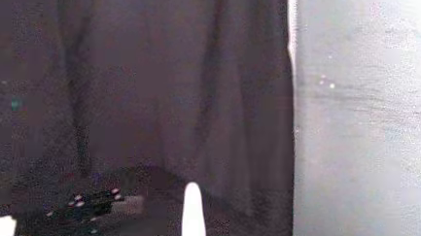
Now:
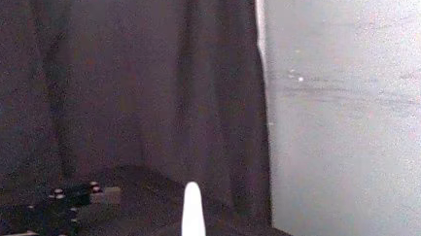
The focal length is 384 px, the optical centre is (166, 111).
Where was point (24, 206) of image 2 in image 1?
[42, 213]
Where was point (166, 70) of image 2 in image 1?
[192, 70]
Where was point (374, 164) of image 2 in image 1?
[408, 180]
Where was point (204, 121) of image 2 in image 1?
[228, 125]
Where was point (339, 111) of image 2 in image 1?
[373, 122]
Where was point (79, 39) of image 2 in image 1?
[103, 34]
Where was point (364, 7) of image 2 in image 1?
[407, 13]
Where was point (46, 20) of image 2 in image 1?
[70, 14]
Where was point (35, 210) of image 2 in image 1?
[53, 218]
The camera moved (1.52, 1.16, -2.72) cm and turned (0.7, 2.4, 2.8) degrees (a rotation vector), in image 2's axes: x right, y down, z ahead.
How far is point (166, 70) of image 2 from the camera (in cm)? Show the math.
In image 1: (192, 70)
Lens distortion: small
Corrected for the turn = (192, 70) rotated by (-0.7, -2.4, -2.8) degrees = (174, 74)
Disparity in x = 174 - 166 = 8 px, too small to triangulate
Depth by eye ≈ 82.3 cm
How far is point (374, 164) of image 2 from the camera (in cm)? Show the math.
In image 1: (408, 180)
Lens distortion: small
Corrected for the turn = (408, 180) rotated by (-0.7, -2.4, -2.8) degrees = (390, 172)
Disparity in x = 390 - 374 = 16 px
Pixels from centre = 390 - 166 = 224 px
Depth = (focal length · move right - pixels from centre · move ahead) / disparity = (384 · 1.52 - 224 · (-2.72)) / 16 = (583.68 - (-609.28)) / 16 = 1192.96 / 16 = 74.6 cm
